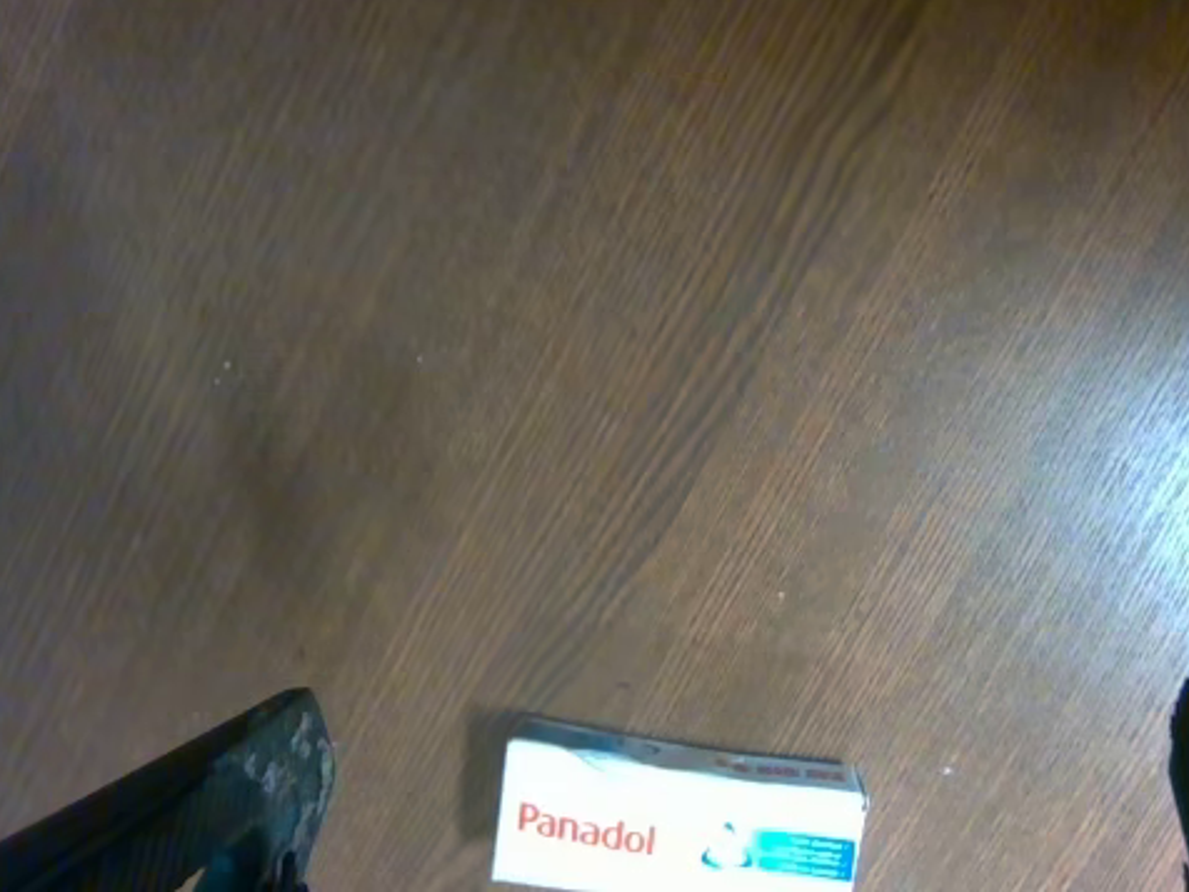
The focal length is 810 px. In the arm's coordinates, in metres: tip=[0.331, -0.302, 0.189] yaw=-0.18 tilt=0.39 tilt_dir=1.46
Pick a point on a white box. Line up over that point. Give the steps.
White box: at (635, 813)
Spot straight below the gripper: (739, 516)
Offset right in the image ≈ -0.033 m
Offset up in the image ≈ -0.096 m
Image right, in the arm's axes = (cos(yaw), sin(yaw)) = (cos(-0.18), sin(-0.18)) = (0.984, -0.179)
Image up, in the arm's axes = (-sin(yaw), cos(yaw)) = (0.179, 0.984)
Move = offset right × image right + offset up × image up = -0.033 × (0.984, -0.179) + (-0.096) × (0.179, 0.984) = (-0.050, -0.089) m
Target = tip + move = (0.331, -0.302) + (-0.050, -0.089) = (0.281, -0.391) m
Length of the move = √((-0.050)² + (-0.089)²) = 0.102 m
Already lined up (within 0.02 m)? 0.102 ≥ 0.02, so no
